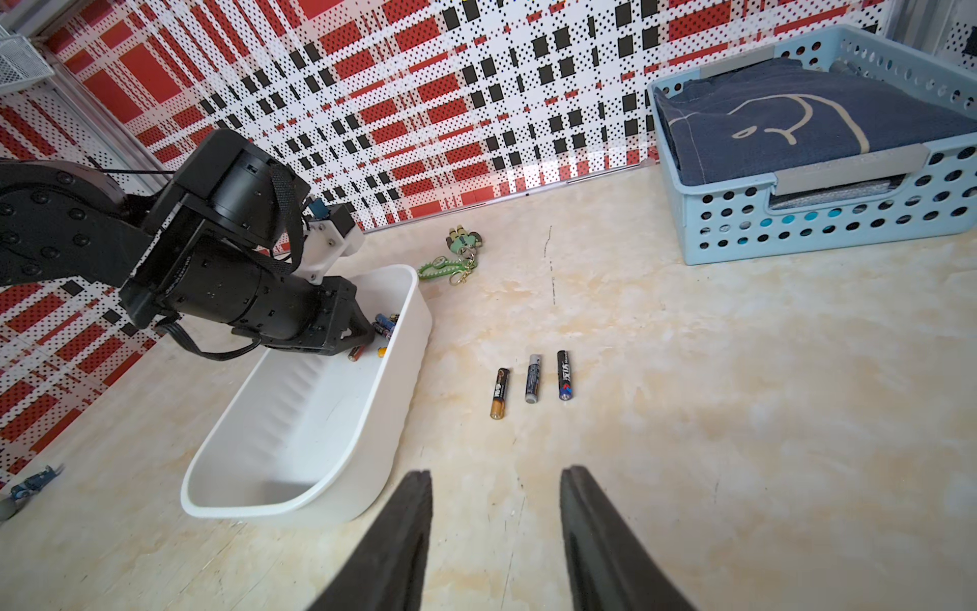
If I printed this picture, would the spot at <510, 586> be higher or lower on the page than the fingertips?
Lower.
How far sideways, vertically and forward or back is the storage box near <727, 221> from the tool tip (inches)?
7.8 inches right / 0.6 inches up / 9.0 inches forward.
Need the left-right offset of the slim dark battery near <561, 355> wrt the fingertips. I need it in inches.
2.3 inches right.
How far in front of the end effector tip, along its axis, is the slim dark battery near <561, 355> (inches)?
7.4 inches.
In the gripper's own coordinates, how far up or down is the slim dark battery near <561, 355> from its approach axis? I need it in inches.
3.4 inches down.
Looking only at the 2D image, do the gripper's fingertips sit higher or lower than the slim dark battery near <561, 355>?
Lower.
